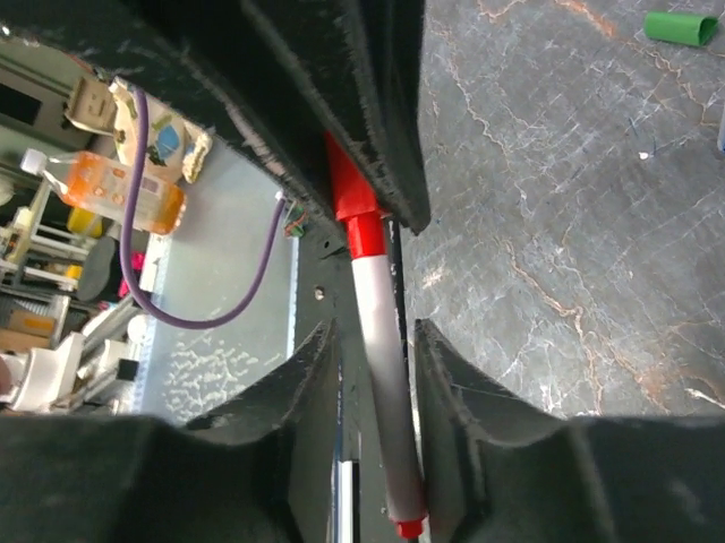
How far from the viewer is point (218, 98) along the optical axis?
9.6 cm

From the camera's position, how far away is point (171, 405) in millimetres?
560

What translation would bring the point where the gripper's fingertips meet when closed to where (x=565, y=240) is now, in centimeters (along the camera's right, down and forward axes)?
(9.8, -3.3, 9.3)

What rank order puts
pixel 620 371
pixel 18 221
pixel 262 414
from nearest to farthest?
pixel 262 414 < pixel 620 371 < pixel 18 221

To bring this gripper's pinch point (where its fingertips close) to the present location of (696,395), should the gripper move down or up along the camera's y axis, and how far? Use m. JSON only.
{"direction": "down", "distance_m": 0.030}

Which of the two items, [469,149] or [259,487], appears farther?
[469,149]

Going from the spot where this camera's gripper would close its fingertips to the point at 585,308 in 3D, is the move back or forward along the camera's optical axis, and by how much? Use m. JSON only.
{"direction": "forward", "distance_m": 0.075}

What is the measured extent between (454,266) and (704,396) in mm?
147

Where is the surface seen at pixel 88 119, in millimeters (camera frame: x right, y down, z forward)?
(-1998, -1117, 3654)

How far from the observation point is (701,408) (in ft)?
0.58

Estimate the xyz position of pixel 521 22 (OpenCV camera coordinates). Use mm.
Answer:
(105, -164, 316)

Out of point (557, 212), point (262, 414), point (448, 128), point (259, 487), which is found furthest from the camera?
point (448, 128)

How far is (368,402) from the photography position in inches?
12.51

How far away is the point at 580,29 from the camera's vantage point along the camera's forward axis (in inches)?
10.88

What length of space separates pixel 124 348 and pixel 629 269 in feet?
2.39

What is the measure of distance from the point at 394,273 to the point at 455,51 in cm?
17.3

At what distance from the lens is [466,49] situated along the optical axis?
0.35 metres

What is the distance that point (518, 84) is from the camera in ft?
0.99

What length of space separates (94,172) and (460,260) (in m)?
0.57

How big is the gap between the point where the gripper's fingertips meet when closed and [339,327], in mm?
213

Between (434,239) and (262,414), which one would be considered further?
(434,239)

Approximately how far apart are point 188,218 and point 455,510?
2.360 ft

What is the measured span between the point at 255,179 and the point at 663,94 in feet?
1.44

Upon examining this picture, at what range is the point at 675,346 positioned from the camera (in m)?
0.19

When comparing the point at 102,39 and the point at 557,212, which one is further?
the point at 557,212

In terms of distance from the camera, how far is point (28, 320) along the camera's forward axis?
348.9cm

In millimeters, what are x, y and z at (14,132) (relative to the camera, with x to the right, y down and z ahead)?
(-3049, -1218, 4396)
